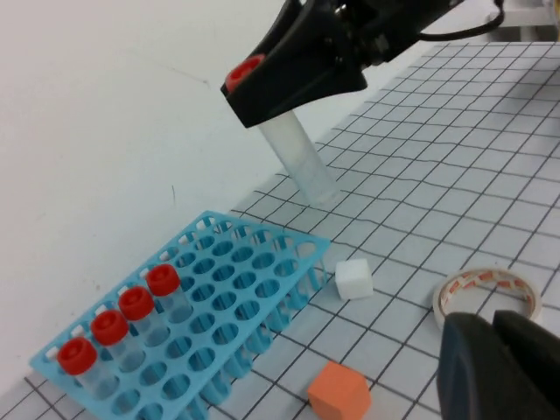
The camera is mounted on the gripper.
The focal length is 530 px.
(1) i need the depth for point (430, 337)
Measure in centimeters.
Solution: about 47.9 centimeters
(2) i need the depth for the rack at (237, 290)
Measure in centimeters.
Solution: about 52.5 centimeters
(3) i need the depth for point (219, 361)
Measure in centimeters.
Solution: about 46.0 centimeters
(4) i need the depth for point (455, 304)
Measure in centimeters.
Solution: about 50.0 centimeters
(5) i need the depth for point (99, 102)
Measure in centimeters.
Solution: about 60.3 centimeters
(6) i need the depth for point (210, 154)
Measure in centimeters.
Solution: about 72.9 centimeters
